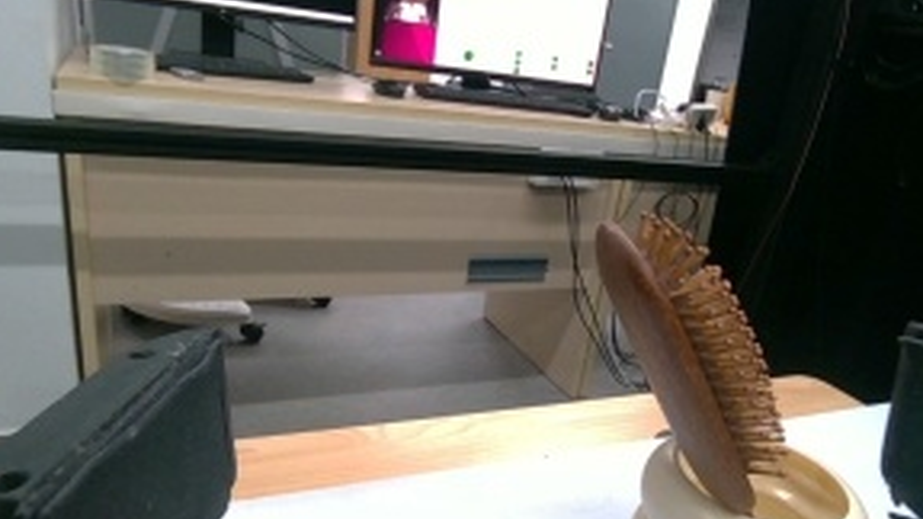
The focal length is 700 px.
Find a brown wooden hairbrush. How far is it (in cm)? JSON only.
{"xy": [677, 302], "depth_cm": 24.9}
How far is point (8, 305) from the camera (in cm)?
123.7
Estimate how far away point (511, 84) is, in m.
1.81
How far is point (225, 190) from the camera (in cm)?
133.4
